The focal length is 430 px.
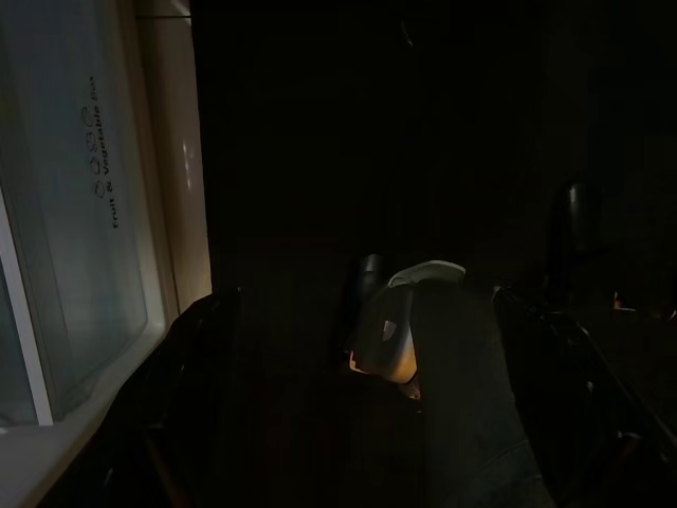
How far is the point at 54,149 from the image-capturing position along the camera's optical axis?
12.91 inches

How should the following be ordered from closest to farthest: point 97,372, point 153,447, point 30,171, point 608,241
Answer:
point 153,447 < point 30,171 < point 97,372 < point 608,241

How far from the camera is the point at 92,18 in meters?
0.38

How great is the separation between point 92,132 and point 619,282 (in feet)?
2.34

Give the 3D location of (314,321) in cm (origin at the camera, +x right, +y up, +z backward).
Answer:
(-4.5, -10.9, -67.7)

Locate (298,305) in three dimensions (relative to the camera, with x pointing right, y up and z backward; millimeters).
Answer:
(-69, -82, -667)

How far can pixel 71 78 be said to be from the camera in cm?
34.9

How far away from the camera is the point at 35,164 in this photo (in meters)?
0.30

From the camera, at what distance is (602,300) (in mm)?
654

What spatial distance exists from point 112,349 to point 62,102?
0.757 feet

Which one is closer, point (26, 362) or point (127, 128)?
point (26, 362)

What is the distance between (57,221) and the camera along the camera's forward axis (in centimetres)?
33.2

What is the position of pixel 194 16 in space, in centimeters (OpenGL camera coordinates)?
(-19.1, 30.1, -54.5)

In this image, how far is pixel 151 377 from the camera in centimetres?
7.0

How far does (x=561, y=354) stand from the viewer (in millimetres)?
78

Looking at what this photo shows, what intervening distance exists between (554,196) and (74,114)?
605mm

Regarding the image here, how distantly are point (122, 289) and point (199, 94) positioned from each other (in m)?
0.30

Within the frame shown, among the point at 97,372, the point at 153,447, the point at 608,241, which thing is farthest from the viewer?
the point at 608,241

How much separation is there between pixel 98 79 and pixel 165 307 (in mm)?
253

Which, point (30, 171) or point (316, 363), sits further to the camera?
point (316, 363)

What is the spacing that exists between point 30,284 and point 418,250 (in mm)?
488

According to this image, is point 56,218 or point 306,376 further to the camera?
point 306,376

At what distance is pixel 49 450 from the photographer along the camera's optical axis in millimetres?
298
